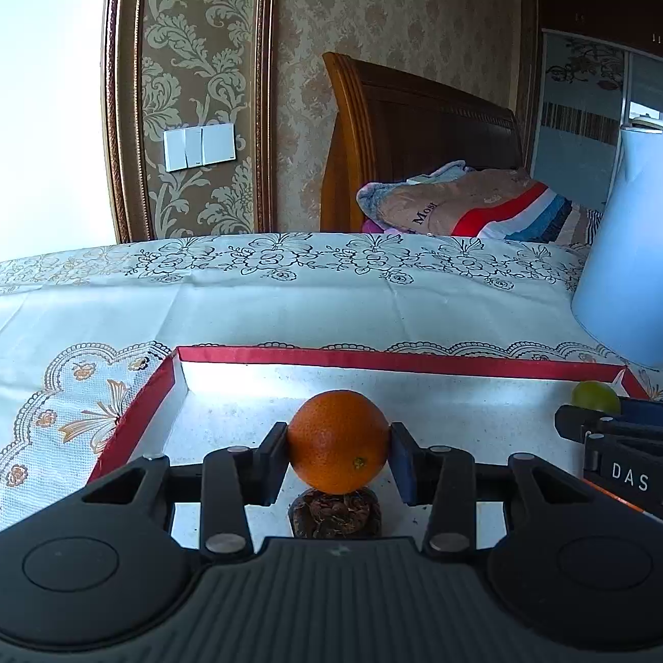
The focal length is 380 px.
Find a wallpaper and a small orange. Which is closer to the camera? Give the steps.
Wallpaper: pixel (196, 47), depth ≈ 58.4 cm
Small orange: pixel (338, 431), depth ≈ 13.1 cm
Comparison: 13.1 < 58.4
Answer: small orange
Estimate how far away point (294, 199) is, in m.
1.054
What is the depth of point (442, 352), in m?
0.289
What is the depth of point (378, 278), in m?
0.388
